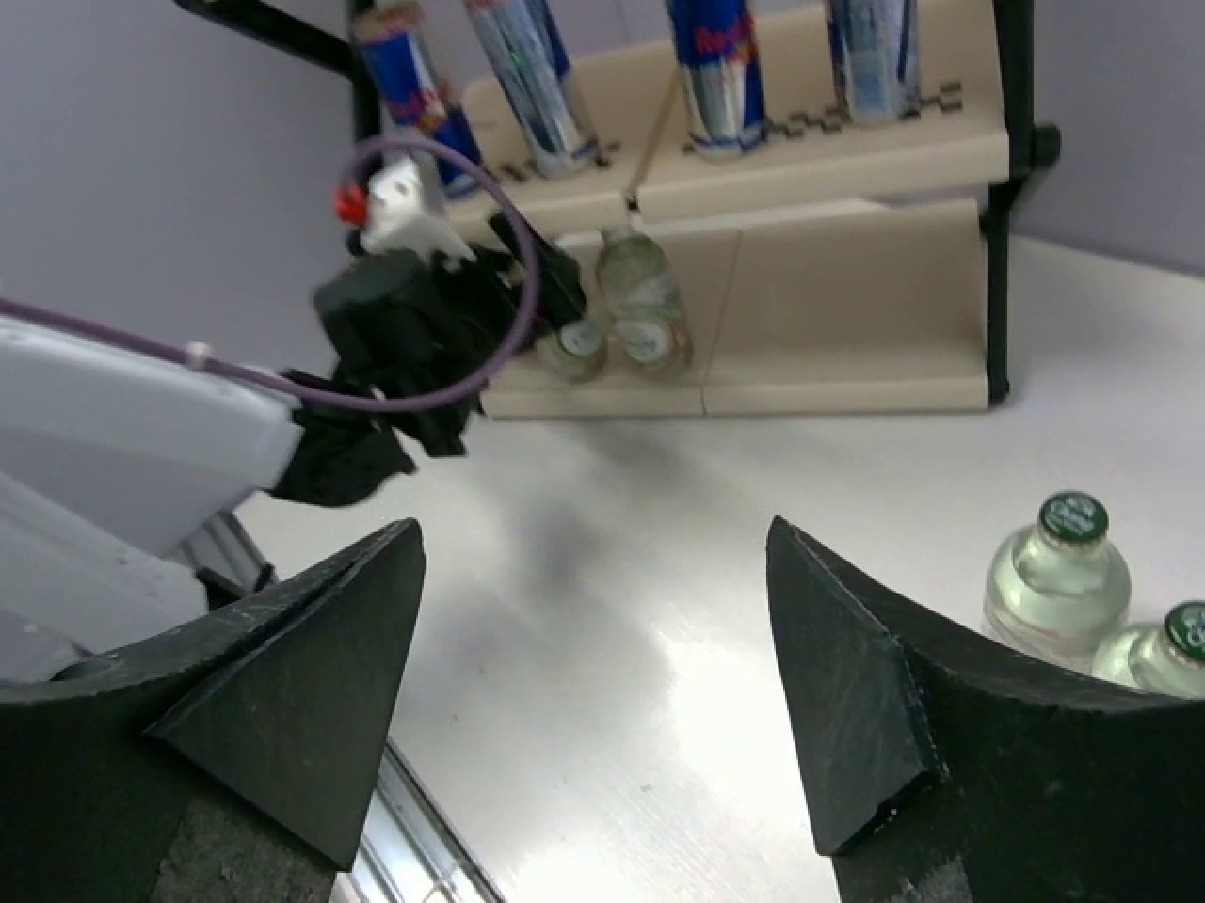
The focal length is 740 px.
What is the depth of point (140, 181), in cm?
62.2
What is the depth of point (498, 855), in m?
0.48
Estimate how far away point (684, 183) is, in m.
0.49
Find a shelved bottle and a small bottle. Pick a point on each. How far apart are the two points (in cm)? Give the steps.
Shelved bottle: at (637, 283), depth: about 60.4 cm
Small bottle: at (1057, 597), depth: about 35.0 cm
Gap in the image plane: about 28.2 cm
Depth gap = 60.4 - 35.0 = 25.4 cm
Total distance = sqrt(gap in the image plane^2 + depth gap^2) = sqrt(28.2^2 + 25.4^2) = 38.0 cm
